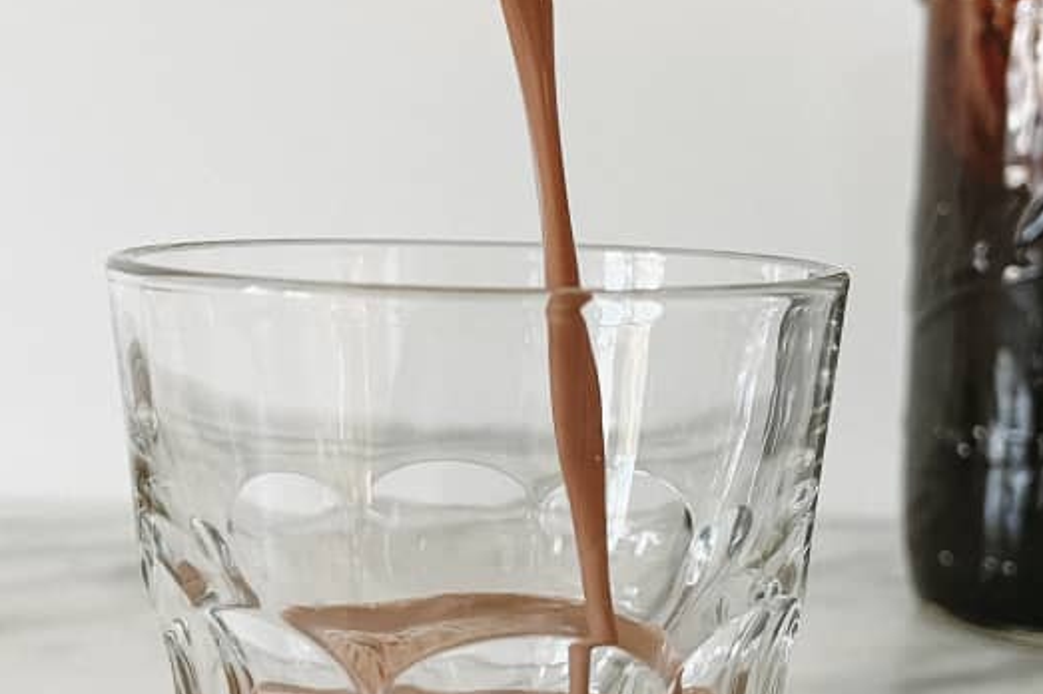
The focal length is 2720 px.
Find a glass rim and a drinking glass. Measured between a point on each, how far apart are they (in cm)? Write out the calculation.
Glass rim: pixel (250, 278), depth ≈ 34.0 cm
Drinking glass: pixel (453, 649), depth ≈ 36.5 cm
Offset in the image plane ≈ 5.5 cm
Depth offset = 36.5 − 34.0 = 2.5 cm
Straight-line distance = √(offset in the image plane² + depth offset²) = √(5.5² + 2.5²) = 6.0 cm
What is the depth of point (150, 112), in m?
0.688
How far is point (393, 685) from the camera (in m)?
0.362
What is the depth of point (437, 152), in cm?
68.8
